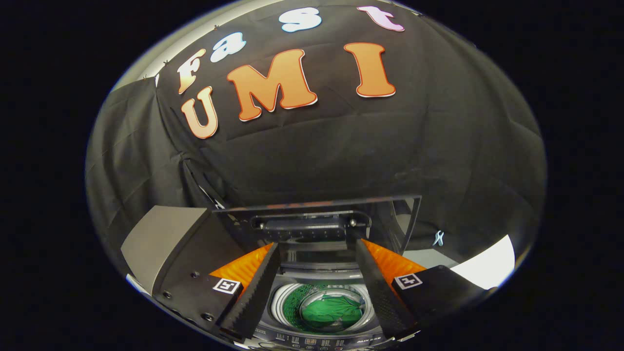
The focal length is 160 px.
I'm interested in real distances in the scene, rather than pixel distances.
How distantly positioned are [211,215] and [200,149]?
781 mm

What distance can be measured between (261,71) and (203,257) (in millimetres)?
784

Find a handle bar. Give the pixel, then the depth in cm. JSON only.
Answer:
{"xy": [309, 224], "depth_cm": 22.3}

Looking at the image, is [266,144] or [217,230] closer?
[217,230]

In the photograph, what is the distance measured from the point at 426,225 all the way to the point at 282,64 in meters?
1.317

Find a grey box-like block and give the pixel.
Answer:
(161, 238)

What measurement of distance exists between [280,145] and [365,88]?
18.87 inches

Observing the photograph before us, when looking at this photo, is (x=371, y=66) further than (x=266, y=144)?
No

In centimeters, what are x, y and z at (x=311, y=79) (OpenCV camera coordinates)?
(-2.1, -46.5, 52.4)

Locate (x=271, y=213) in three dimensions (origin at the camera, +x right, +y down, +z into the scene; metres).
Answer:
(-0.072, 0.067, 0.239)

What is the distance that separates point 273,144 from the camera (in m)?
0.704

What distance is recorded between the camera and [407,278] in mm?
63

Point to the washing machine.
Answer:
(317, 336)

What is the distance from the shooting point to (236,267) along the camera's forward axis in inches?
3.49

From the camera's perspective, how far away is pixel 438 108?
1.602 ft

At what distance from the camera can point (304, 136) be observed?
26.26 inches

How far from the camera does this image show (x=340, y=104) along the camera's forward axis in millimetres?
575

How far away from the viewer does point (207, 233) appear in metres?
0.268

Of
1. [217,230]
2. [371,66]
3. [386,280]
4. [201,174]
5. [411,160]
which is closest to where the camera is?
[386,280]

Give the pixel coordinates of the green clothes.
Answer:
[334, 309]

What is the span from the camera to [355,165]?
27.84 inches
